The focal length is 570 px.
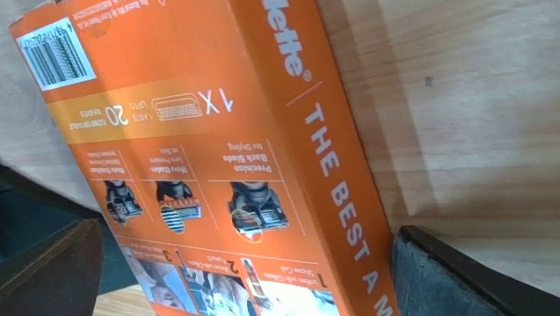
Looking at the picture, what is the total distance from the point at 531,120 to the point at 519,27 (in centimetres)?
1.9

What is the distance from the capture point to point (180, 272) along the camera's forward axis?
7.17 inches

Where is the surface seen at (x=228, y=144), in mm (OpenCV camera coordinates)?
(-13, -3, 136)

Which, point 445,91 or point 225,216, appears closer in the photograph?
point 445,91

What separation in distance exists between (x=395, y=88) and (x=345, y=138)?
17mm

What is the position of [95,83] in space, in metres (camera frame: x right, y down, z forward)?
(-0.052, -0.021, 0.157)

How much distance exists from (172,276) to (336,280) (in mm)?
70

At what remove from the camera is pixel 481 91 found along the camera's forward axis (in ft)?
0.391

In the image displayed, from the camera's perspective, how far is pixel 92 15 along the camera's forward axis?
141 millimetres

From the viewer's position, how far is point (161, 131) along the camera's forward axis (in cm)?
14.9

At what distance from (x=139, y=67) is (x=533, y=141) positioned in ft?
0.300

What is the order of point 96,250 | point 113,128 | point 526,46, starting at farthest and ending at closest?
point 113,128 > point 96,250 > point 526,46

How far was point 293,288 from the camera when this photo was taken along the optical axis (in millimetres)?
149

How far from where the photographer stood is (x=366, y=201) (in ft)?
0.475

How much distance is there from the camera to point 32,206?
0.212m

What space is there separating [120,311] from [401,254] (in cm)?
20.9

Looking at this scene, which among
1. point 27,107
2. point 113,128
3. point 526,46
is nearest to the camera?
point 526,46

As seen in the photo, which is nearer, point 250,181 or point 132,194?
point 250,181

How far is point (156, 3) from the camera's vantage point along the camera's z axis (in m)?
0.125

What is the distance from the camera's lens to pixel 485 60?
0.379 ft

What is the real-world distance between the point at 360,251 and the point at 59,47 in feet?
0.329

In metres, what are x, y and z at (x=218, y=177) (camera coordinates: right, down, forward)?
(-0.016, 0.005, 0.145)

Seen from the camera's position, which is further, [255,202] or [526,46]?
[255,202]
